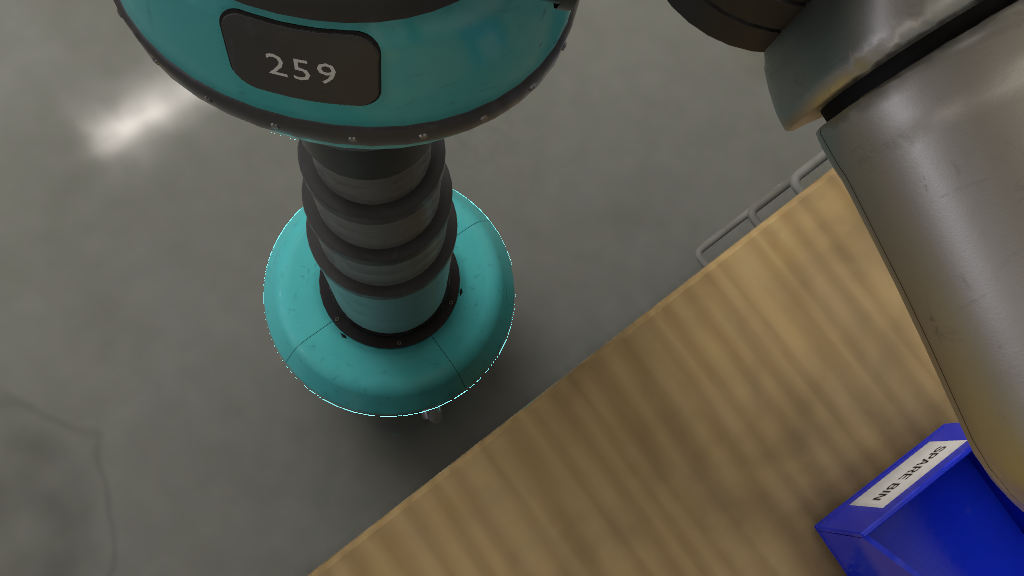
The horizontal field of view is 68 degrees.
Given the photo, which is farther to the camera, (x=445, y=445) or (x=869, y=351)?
(x=445, y=445)

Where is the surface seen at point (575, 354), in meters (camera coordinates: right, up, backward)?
(0.124, -0.130, -1.476)

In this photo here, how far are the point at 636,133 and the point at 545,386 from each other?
571 millimetres

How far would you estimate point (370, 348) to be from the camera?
103.6 cm

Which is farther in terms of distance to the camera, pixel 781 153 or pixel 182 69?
pixel 781 153

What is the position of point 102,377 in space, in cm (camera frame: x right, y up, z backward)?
(-73.5, -16.1, -136.0)

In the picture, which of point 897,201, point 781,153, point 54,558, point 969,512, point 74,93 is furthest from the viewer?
point 781,153

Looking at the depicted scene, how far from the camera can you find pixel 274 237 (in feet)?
4.78

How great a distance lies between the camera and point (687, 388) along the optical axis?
1.900ft

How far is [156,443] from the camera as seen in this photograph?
4.417 feet

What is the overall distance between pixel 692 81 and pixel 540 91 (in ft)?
1.11

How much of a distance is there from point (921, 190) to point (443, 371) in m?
0.85

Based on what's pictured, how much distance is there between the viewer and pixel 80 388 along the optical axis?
135.1 cm

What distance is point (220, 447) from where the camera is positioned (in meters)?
1.36

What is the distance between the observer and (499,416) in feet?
4.70

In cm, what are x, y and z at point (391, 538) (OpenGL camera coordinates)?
(-8.4, -17.5, -52.9)

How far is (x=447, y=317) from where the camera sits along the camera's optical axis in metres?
1.05

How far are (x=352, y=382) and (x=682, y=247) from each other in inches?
31.57

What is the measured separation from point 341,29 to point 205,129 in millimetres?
1310

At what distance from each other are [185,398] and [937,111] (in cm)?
137.0

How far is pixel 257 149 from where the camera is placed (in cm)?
149.1

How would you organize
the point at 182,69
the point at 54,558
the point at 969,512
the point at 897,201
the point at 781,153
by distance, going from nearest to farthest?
the point at 897,201 < the point at 182,69 < the point at 969,512 < the point at 54,558 < the point at 781,153

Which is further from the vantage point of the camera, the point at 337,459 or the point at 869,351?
the point at 337,459
